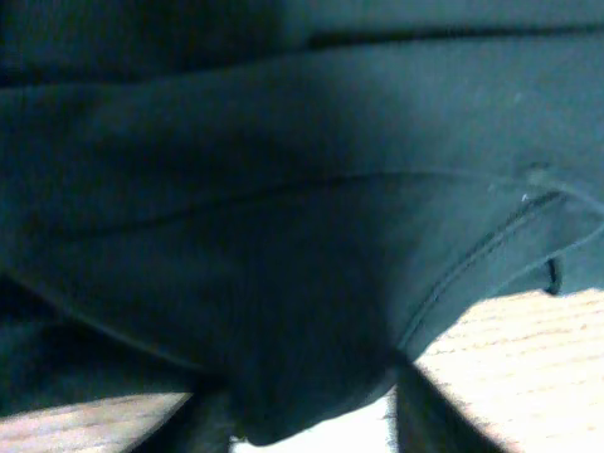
How far into the scene is the point at (x=329, y=257), counting from the camera? It's about 10.7 cm away.
For this image, determine the depth of the point at (x=456, y=296). It's about 11.5 cm away.
Please verify whether the lens is less than 14 cm from the point at (x=264, y=347). Yes or no? yes
what is distance between the point at (x=521, y=257) and the point at (x=456, y=296) Looks like 2.3 cm.
Measure the straight-line distance from the point at (x=194, y=364) to the point at (x=268, y=320). About 2.1 cm.
